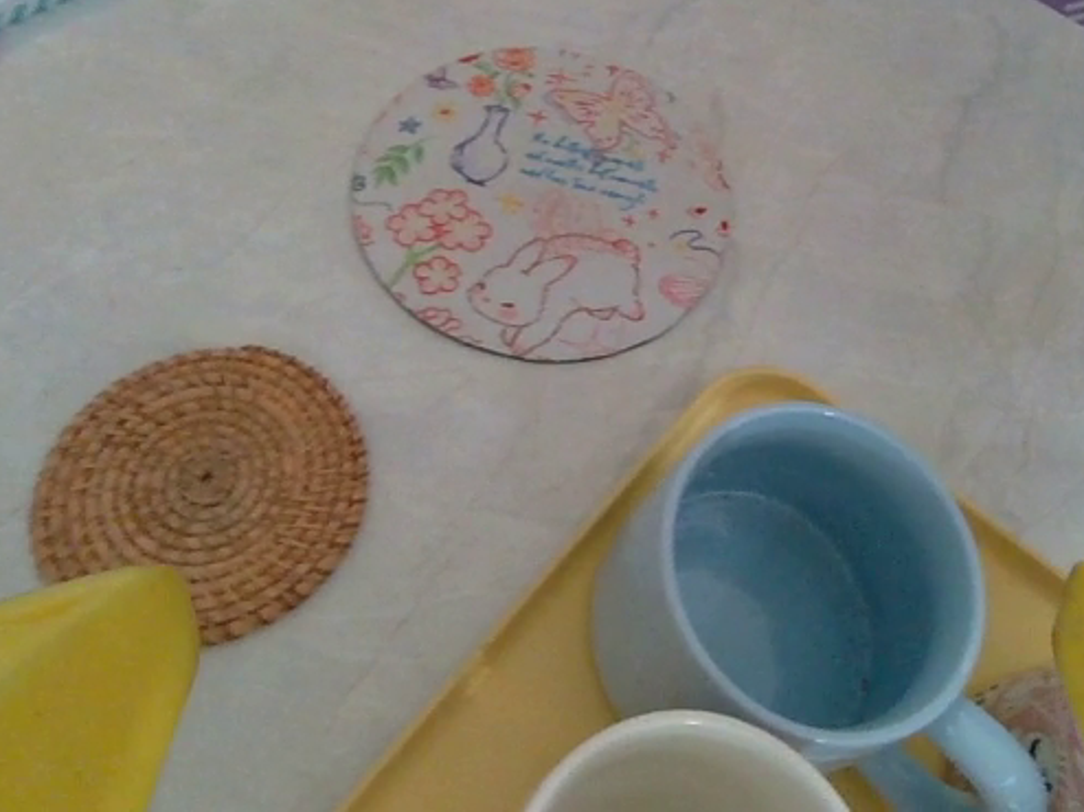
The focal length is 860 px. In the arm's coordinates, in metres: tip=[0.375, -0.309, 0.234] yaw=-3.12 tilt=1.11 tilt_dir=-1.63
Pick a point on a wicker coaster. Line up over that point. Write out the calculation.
Wicker coaster: at (218, 461)
Where the gripper would land: (541, 765)
Error right in the picture ≈ -0.110 m
Error up in the picture ≈ 0.105 m
Picture right, in the arm's axes = (cos(yaw), sin(yaw)) = (cos(-3.12), sin(-3.12)) = (-1.000, -0.022)
Picture up, in the arm's axes = (-sin(yaw), cos(yaw)) = (0.022, -1.000)
Move = error right × picture right + error up × picture up = -0.110 × (-1.000, -0.022) + 0.105 × (0.022, -1.000) = (0.112, -0.103) m
Goal = tip + move = (0.375, -0.309) + (0.112, -0.103) = (0.487, -0.412) m
Length of the move = √(0.112² + (-0.103)²) = 0.152 m
Lined up before moving (within 0.02 m)? 0.152 ≥ 0.02, so no
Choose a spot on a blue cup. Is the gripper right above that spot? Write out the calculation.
Blue cup: at (793, 587)
Where the gripper would land: (541, 765)
Error right in the picture ≈ 0.094 m
Error up in the picture ≈ 0.071 m
Picture right, in the arm's axes = (cos(yaw), sin(yaw)) = (cos(-3.12), sin(-3.12)) = (-1.000, -0.022)
Picture up, in the arm's axes = (-sin(yaw), cos(yaw)) = (0.022, -1.000)
Move = error right × picture right + error up × picture up = 0.094 × (-1.000, -0.022) + 0.071 × (0.022, -1.000) = (-0.092, -0.073) m
Goal = tip + move = (0.375, -0.309) + (-0.092, -0.073) = (0.283, -0.382) m
Length of the move = √((-0.092)² + (-0.073)²) = 0.117 m
Lined up (within 0.02 m)? 0.117 ≥ 0.02, so no
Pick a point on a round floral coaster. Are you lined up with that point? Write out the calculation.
Round floral coaster: at (538, 213)
Where the gripper would land: (541, 765)
Error right in the picture ≈ -0.005 m
Error up in the picture ≈ 0.233 m
Picture right, in the arm's axes = (cos(yaw), sin(yaw)) = (cos(-3.12), sin(-3.12)) = (-1.000, -0.022)
Picture up, in the arm's axes = (-sin(yaw), cos(yaw)) = (0.022, -1.000)
Move = error right × picture right + error up × picture up = -0.005 × (-1.000, -0.022) + 0.233 × (0.022, -1.000) = (0.010, -0.233) m
Goal = tip + move = (0.375, -0.309) + (0.010, -0.233) = (0.385, -0.542) m
Length of the move = √(0.010² + (-0.233)²) = 0.233 m
Lined up (within 0.02 m)? 0.233 ≥ 0.02, so no
